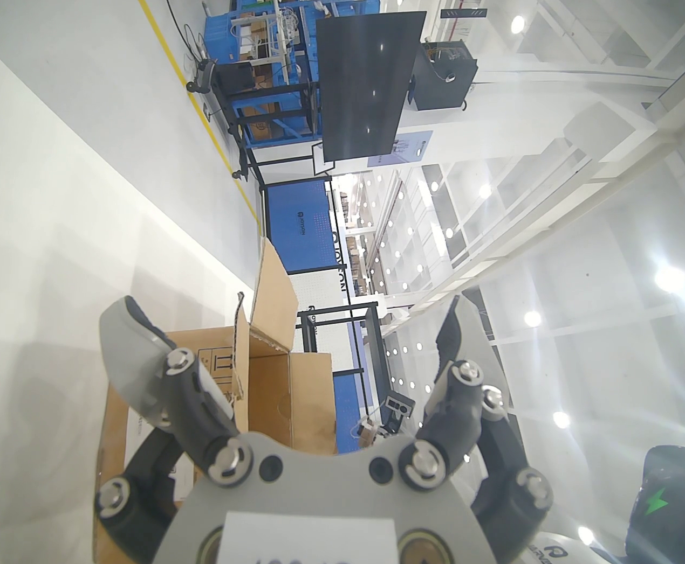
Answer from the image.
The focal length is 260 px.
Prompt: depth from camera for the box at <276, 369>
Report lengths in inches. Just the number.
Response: 22

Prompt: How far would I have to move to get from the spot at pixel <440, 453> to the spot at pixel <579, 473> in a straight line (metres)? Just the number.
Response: 6.40

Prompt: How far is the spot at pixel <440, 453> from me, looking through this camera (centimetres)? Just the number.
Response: 6

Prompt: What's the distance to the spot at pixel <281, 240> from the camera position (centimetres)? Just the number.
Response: 367

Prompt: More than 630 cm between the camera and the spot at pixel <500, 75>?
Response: No.

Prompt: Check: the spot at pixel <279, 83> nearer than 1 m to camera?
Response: No.

